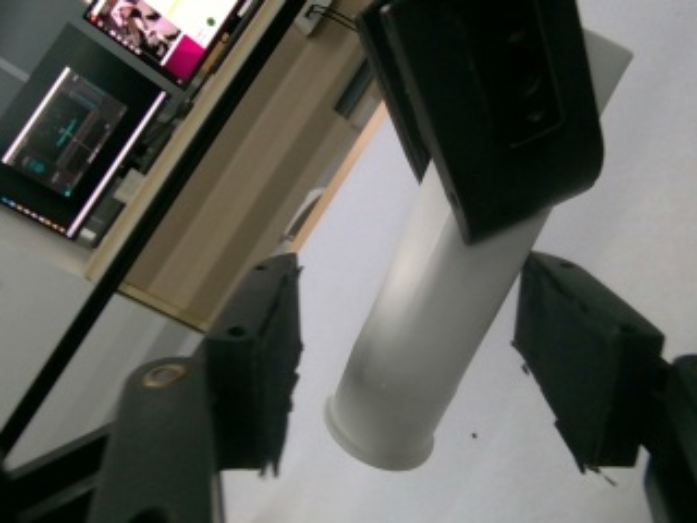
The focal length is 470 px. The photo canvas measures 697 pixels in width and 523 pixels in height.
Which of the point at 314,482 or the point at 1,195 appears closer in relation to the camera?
the point at 314,482

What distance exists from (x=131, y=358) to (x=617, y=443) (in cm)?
145.5

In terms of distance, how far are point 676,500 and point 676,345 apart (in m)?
0.100

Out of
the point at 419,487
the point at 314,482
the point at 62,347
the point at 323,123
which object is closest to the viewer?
the point at 419,487

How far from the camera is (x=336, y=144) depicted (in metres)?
1.502

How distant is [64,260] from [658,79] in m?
1.435

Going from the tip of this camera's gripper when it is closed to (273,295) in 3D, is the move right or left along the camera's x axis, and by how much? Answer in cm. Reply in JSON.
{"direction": "left", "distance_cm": 2.6}

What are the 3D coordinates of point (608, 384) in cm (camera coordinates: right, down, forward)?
(4.0, 1.9, 7.0)

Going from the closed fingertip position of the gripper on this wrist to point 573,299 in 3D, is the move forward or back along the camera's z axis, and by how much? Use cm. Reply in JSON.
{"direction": "back", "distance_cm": 3.3}

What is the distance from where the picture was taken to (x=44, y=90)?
1493mm

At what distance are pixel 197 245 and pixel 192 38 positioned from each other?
735 millimetres

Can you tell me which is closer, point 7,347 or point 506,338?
point 506,338

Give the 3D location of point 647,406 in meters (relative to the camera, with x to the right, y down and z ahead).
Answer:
(0.045, 0.022, 0.070)

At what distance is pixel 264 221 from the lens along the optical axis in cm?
146.2

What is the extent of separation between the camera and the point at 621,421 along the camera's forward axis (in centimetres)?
7.1

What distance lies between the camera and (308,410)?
0.293 m

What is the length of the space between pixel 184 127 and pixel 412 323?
1376 millimetres

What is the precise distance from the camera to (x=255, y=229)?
1.457 meters

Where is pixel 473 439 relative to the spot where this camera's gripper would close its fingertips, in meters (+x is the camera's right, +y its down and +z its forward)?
(0.038, 0.063, 0.073)

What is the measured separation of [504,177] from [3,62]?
1925 mm

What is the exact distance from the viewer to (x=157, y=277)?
4.473ft

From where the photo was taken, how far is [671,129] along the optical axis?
0.613 feet

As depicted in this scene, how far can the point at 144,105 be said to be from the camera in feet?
5.255

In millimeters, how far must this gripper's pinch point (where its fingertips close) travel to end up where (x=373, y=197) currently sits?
270

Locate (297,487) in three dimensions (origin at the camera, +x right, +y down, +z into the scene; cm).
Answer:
(-2.8, 12.5, 26.2)

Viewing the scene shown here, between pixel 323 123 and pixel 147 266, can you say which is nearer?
pixel 147 266

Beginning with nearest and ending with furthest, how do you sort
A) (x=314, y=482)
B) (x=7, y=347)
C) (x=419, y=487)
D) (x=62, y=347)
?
(x=419, y=487) < (x=314, y=482) < (x=62, y=347) < (x=7, y=347)
